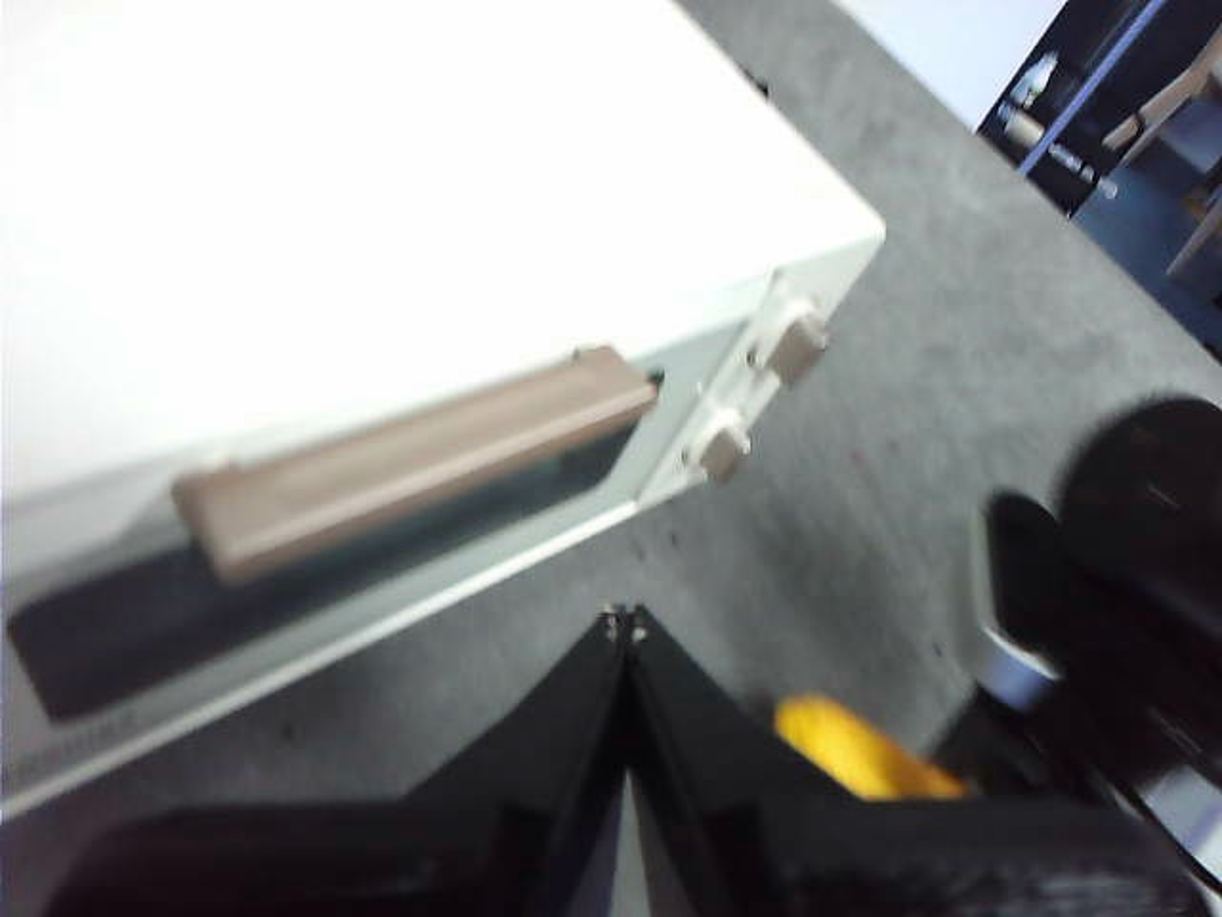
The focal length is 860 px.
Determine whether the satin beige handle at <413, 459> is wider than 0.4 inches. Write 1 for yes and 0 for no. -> 1
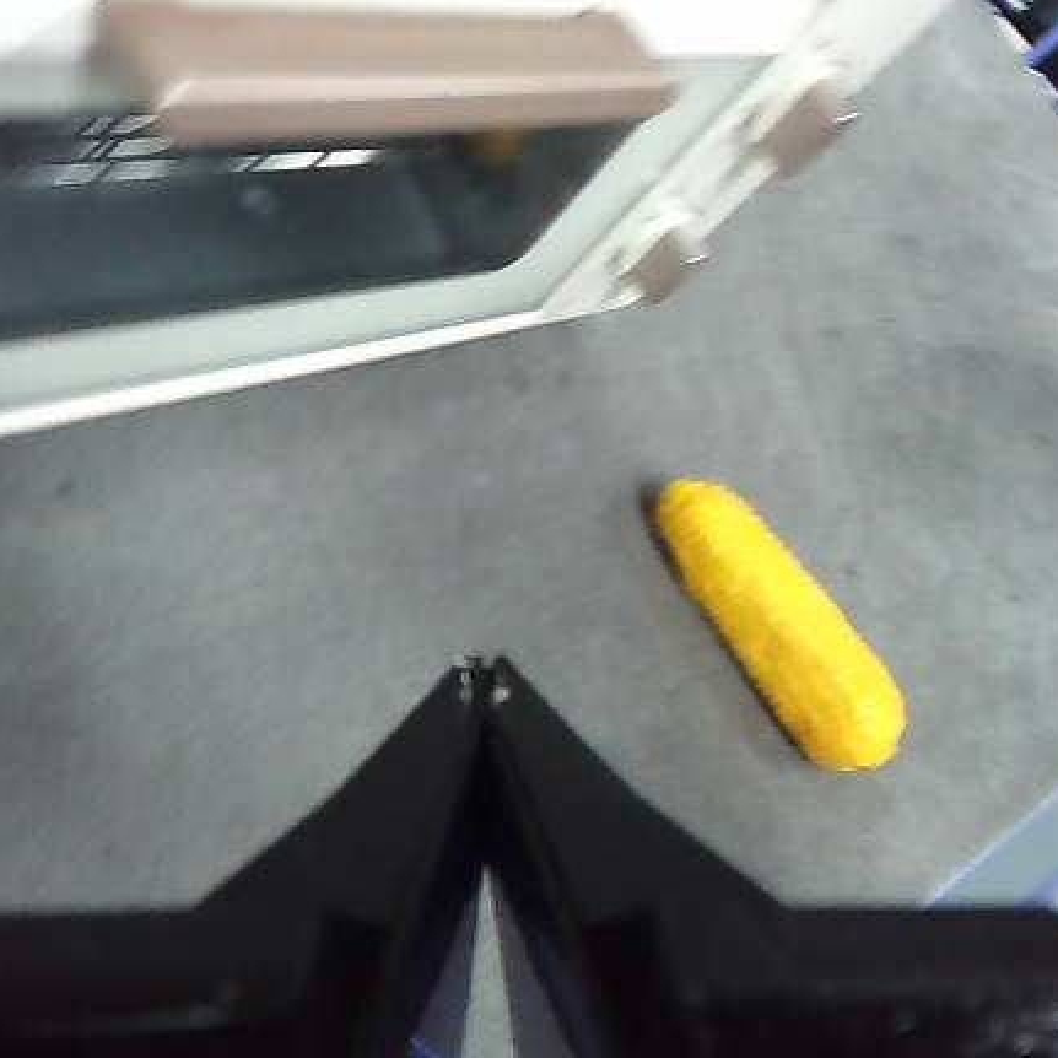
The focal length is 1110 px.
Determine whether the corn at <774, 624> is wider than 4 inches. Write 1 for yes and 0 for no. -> 0
